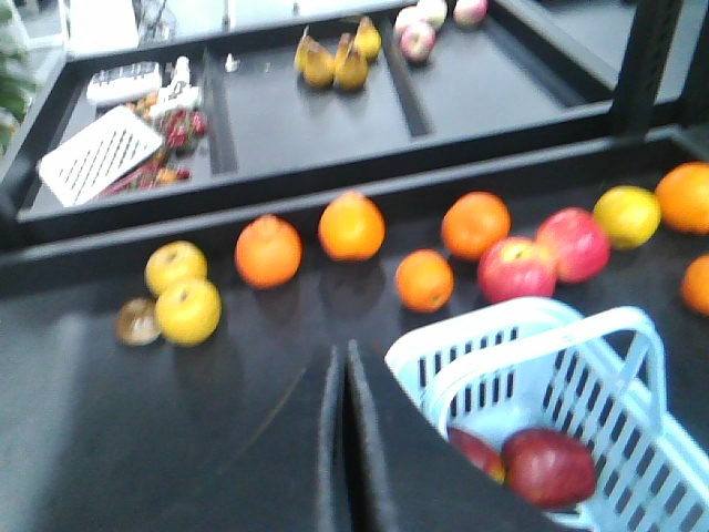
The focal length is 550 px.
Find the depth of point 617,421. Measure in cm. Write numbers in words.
Forty-seven centimetres.
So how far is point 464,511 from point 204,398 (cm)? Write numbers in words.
Sixty-four centimetres.
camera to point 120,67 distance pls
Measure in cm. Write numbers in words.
One hundred thirty-nine centimetres.
